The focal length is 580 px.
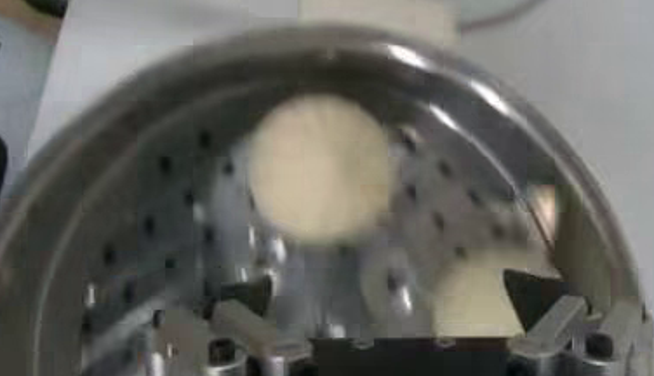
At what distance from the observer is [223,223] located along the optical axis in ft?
1.030

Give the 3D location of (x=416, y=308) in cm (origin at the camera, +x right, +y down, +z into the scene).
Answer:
(4.9, 6.5, 31.0)

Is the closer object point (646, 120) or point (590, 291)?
point (590, 291)

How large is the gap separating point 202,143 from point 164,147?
0.020 m

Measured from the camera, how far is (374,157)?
29.3cm

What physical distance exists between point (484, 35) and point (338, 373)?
40.5 cm

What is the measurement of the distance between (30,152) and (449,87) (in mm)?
352

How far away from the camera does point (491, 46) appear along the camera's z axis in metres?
0.490

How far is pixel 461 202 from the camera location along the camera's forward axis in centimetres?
31.3

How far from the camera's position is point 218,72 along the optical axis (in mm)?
256

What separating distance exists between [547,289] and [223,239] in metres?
0.176

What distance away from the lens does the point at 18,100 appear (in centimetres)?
94.7

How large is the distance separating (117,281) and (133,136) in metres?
0.079

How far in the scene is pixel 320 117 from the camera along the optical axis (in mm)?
285

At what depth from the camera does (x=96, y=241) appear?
30.4 centimetres

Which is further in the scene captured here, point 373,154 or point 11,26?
point 11,26

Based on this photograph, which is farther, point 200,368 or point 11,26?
point 11,26

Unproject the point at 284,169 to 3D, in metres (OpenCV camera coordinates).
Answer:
(-0.021, -0.009, 0.286)

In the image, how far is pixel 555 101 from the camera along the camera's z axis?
0.490 m

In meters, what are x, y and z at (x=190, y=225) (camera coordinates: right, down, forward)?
(-0.072, 0.019, 0.313)

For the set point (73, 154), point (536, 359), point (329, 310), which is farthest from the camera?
point (329, 310)

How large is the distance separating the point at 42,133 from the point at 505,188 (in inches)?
14.26

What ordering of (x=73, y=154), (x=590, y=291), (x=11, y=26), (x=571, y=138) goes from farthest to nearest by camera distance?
1. (x=11, y=26)
2. (x=571, y=138)
3. (x=590, y=291)
4. (x=73, y=154)
